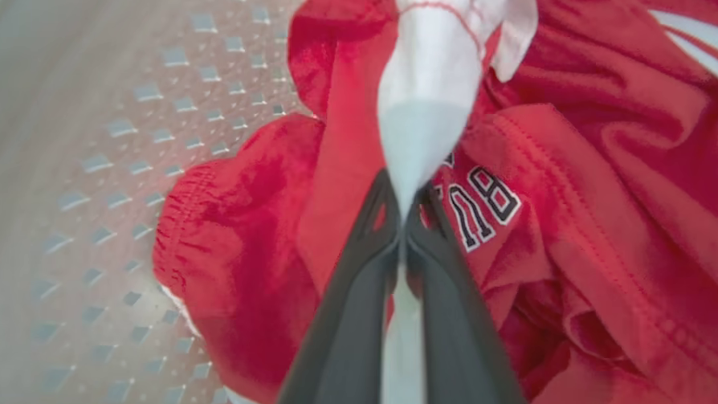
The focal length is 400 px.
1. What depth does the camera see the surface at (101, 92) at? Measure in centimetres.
9.7
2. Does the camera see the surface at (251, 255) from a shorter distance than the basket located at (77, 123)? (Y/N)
N.
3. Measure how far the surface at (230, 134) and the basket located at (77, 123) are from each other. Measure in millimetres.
54
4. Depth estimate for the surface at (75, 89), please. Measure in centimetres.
9.1
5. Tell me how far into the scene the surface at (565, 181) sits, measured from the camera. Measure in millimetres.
122
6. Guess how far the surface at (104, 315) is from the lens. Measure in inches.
5.2
